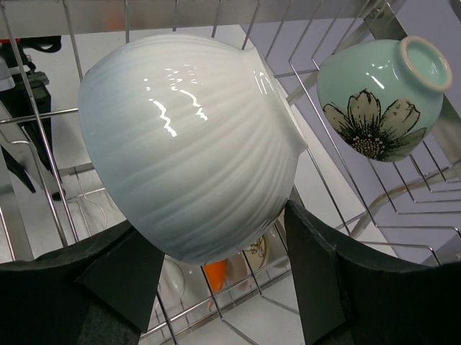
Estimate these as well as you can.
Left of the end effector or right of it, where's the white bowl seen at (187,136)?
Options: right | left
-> left
